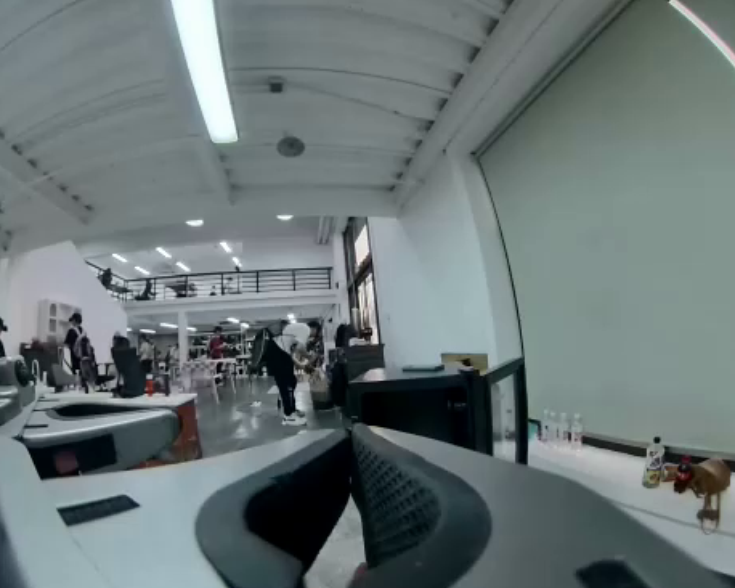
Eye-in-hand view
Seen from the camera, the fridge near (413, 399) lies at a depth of 77 cm.
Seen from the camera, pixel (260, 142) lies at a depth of 193 cm.
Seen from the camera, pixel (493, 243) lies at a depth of 176 cm.
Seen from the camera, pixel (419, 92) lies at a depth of 167 cm.
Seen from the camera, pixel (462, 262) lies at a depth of 193 cm.
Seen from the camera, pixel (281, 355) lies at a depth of 285 cm.
